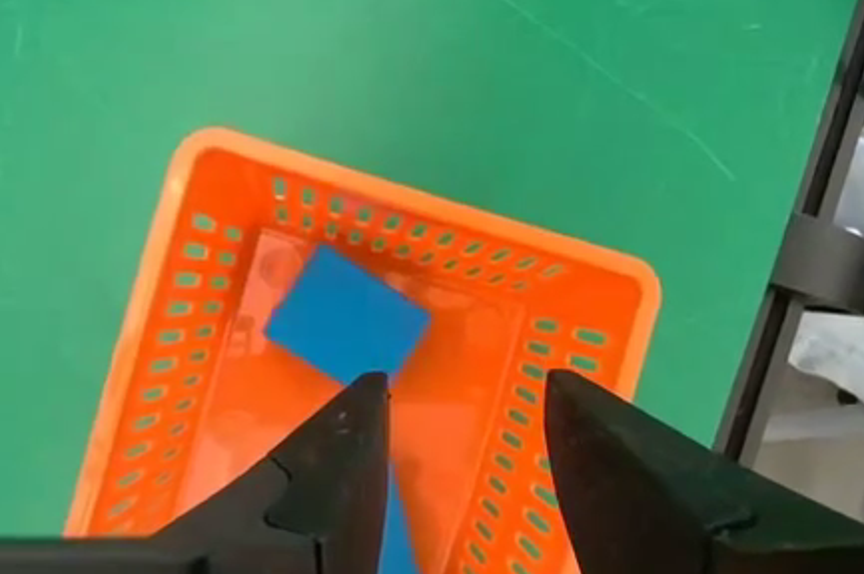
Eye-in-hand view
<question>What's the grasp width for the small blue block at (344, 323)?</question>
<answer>3.7 cm</answer>
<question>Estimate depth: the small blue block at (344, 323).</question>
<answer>17.8 cm</answer>
